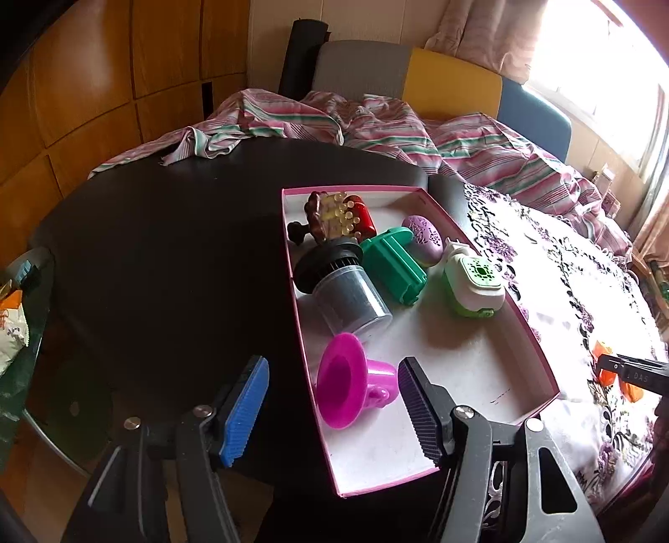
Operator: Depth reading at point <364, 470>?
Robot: 5.1 in
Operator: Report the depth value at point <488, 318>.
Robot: 8.4 in
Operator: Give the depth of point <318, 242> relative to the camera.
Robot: 8.8 in
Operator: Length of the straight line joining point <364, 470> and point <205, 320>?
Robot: 6.7 in
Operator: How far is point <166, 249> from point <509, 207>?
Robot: 22.7 in
